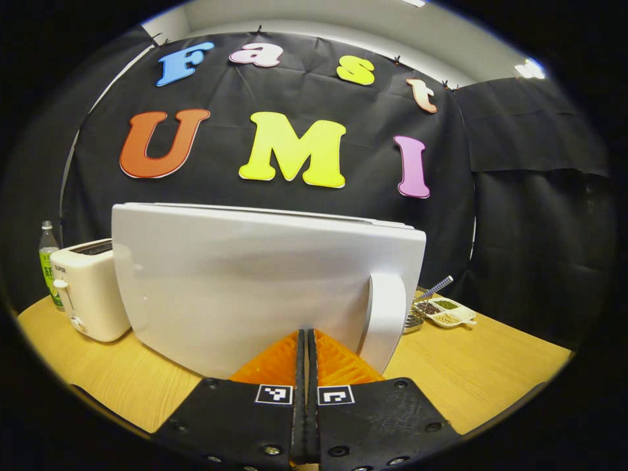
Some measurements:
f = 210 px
Q: Is the white microwave door at (238, 281) less than 0.06 metres from the camera? Answer yes or no.
A: No.
Q: Please tell me whether point (309, 211) or point (390, 368) is farther from the camera. Answer in a sentence.
A: Out of point (309, 211) and point (390, 368), the one further from the camera is point (309, 211).
Q: What's the distance from my viewpoint to point (316, 130)? Answer in a sentence.
A: The camera is separated from point (316, 130) by 0.636 metres.
Q: Taking depth into account, what's the distance between the white microwave door at (238, 281) and point (309, 211)? Answer in a sentence.
A: Taking depth into account, the white microwave door at (238, 281) and point (309, 211) are 0.515 metres apart.
